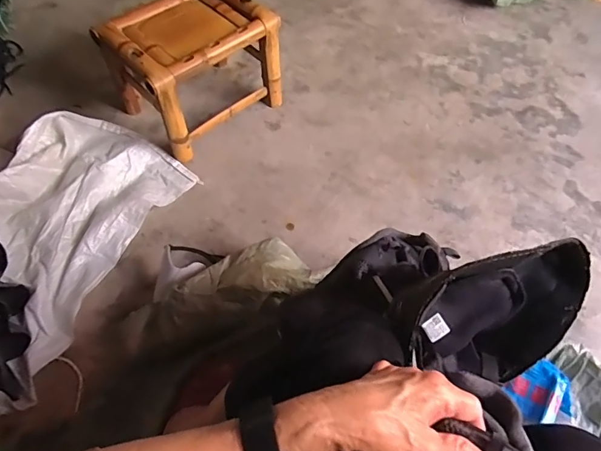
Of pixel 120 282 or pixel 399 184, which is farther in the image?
pixel 399 184

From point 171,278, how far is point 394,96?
0.844 m

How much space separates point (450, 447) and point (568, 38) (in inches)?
64.20

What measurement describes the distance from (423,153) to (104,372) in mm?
913

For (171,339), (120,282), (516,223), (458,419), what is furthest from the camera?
(516,223)

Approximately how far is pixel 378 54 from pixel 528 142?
0.536 meters

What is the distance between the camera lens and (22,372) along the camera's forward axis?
79.2 centimetres

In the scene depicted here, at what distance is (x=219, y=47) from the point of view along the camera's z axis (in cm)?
99.1

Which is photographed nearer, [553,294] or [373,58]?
[553,294]

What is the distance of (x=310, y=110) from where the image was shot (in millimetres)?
1235

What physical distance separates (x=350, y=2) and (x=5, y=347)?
4.859ft

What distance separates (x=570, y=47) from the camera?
1.439m

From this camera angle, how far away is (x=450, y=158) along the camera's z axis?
112.7 cm

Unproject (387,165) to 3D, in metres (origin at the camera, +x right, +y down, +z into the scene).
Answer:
(0.229, -0.158, 1.125)

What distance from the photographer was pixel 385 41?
1409 millimetres

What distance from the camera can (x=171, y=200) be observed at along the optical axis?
1.041m

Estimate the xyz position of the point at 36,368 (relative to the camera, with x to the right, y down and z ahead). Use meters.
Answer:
(-0.477, 0.259, 0.782)

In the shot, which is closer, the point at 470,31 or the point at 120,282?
the point at 120,282

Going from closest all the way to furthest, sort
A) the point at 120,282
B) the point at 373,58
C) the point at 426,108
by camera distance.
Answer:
the point at 120,282 < the point at 426,108 < the point at 373,58

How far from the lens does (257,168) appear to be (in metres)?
1.119

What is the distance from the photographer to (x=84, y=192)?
1.008 m

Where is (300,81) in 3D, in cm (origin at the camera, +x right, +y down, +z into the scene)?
(0.0, -43.9, 130.2)

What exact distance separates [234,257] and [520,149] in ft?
2.770
